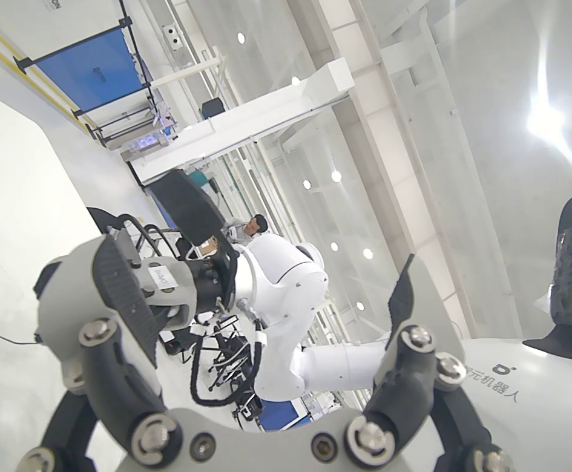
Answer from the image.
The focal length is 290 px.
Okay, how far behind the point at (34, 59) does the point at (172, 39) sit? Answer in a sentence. With the point at (34, 59) set to zero depth, the point at (172, 39) sits at 2.14 m.
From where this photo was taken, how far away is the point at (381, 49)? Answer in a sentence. As far as I can tell, the point at (381, 49) is 3.95 m from the camera.
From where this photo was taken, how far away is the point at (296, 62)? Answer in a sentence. From the lens, the point at (296, 62) is about 4.70 m away.
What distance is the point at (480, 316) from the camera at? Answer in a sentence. The distance from the camera to the point at (480, 316) comes out to 4.31 m.
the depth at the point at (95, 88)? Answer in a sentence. From the lens, the point at (95, 88) is about 3.28 m away.
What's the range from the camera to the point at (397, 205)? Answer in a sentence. The camera is separated from the point at (397, 205) by 4.26 m.
